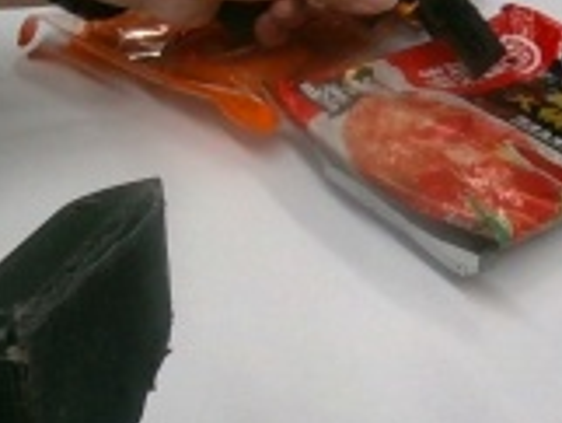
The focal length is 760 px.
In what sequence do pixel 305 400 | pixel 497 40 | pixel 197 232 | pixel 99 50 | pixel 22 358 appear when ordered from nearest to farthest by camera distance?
pixel 22 358, pixel 305 400, pixel 197 232, pixel 497 40, pixel 99 50

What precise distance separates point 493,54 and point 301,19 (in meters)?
0.105

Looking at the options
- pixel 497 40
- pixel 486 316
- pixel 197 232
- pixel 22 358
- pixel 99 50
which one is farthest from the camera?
pixel 99 50

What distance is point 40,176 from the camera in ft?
1.198

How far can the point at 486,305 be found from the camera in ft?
0.996

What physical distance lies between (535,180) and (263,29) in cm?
17.0

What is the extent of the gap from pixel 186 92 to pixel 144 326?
1.023 ft

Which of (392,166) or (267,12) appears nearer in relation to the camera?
(392,166)

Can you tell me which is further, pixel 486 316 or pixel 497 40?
pixel 497 40

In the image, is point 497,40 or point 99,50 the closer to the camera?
point 497,40

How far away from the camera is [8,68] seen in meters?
0.437

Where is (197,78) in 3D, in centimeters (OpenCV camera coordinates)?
(-4.2, -6.9, 40.1)

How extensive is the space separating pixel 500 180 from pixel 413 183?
38mm

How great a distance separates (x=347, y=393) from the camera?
0.893 ft

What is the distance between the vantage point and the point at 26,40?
444 millimetres

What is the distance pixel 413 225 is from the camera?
1.003 feet

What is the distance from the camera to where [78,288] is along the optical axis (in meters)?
0.076

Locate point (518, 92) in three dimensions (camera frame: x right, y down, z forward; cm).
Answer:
(12.8, -6.4, 39.6)

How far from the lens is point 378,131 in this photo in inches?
13.37

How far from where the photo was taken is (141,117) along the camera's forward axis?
1.321 ft

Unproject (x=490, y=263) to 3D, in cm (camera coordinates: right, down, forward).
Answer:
(9.1, 2.3, 32.2)

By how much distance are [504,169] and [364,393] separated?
115 millimetres
